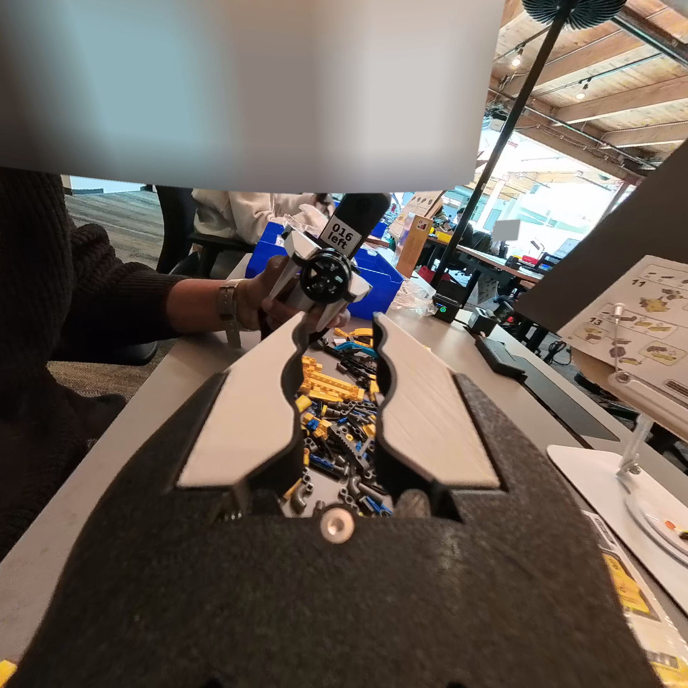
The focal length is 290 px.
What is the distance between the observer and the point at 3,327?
0.787 feet

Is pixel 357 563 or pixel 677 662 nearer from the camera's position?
pixel 357 563

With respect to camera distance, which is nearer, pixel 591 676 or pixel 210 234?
pixel 591 676

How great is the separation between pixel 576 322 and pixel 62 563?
50.3cm

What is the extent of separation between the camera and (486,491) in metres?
0.062

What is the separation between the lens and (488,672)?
38 mm

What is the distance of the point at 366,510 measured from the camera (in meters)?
0.235

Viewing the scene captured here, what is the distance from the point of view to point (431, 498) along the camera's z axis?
64 mm

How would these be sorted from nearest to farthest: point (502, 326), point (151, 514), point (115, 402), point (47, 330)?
point (151, 514)
point (47, 330)
point (115, 402)
point (502, 326)

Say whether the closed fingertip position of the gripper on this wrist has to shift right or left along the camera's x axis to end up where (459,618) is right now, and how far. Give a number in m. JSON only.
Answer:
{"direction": "right", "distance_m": 0.017}

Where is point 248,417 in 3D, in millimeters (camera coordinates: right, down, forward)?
(-26, 20, 78)

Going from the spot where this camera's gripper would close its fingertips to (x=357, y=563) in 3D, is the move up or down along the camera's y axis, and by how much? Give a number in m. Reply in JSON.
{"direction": "down", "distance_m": 0.051}

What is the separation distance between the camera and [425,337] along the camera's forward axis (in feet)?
2.026

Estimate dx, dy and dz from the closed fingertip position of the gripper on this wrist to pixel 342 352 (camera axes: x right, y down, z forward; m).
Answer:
(-0.002, 0.027, 0.288)

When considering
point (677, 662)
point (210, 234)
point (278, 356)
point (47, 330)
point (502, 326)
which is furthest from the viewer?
point (502, 326)

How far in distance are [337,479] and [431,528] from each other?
0.730 ft

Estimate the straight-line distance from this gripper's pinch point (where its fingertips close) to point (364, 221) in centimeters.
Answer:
19.6

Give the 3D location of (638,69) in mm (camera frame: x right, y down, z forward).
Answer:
(3698, -3450, 3631)

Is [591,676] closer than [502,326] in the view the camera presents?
Yes

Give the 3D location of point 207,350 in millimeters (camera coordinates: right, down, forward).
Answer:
(-170, 8, 359)

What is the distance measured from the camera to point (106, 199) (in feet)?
11.261

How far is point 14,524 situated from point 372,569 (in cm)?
29.7

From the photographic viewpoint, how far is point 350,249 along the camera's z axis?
0.329 m

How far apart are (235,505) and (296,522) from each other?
18 millimetres

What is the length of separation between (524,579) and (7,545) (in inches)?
12.05

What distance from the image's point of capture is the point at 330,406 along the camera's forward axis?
32.6 centimetres

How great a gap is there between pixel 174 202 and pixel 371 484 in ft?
3.912
